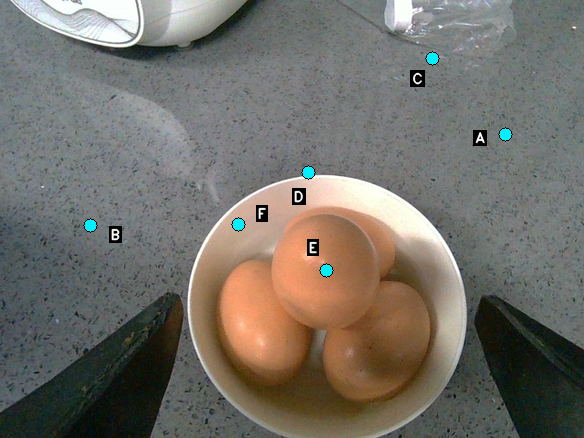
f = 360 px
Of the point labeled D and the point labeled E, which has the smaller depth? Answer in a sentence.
Between the point labeled D and the point labeled E, the one that comes first in depth is the point labeled E.
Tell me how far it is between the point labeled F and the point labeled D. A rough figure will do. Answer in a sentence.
The estimated distance from the point labeled D to the point labeled F is 84 millimeters.
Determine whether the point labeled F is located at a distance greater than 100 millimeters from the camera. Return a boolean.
True
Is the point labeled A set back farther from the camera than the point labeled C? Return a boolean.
False
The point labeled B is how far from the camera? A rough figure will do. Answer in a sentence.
In camera coordinates, the point labeled B has a depth of 224 millimeters.
